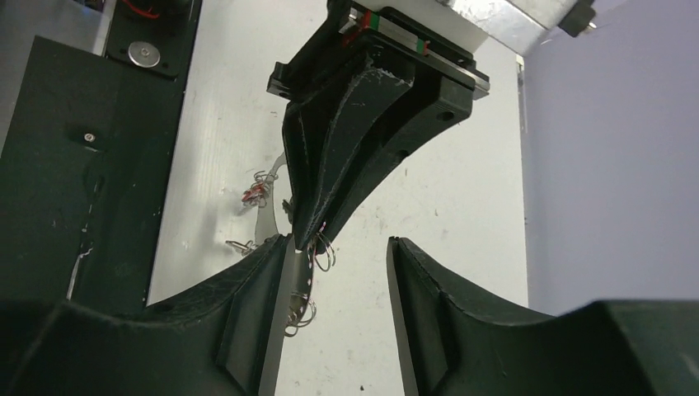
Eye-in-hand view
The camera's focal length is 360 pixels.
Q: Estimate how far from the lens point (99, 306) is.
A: Point (99, 306) is at a depth of 0.329 m.
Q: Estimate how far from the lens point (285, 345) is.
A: Point (285, 345) is at a depth of 0.428 m.
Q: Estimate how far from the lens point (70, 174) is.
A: Point (70, 174) is at a depth of 0.331 m.
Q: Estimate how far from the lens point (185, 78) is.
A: Point (185, 78) is at a depth of 0.407 m.
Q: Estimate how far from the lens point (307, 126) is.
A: Point (307, 126) is at a depth of 0.195 m.
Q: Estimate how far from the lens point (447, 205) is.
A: Point (447, 205) is at a depth of 0.638 m.
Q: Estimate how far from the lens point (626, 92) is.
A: In camera coordinates, point (626, 92) has a depth of 0.695 m.
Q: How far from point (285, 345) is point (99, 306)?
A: Measured in 3D, the distance from point (99, 306) to point (285, 345) is 0.200 m.
